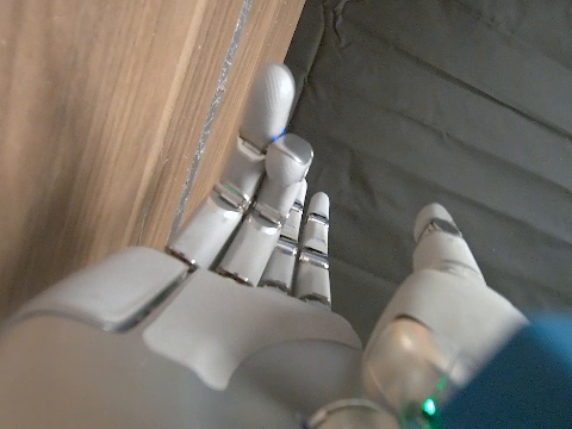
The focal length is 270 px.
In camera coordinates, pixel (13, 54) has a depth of 0.096 metres.
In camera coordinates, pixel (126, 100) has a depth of 0.155 metres.
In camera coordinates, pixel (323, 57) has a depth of 0.497 metres.
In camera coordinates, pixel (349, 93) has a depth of 0.500 metres.
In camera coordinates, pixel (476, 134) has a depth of 0.487 metres.
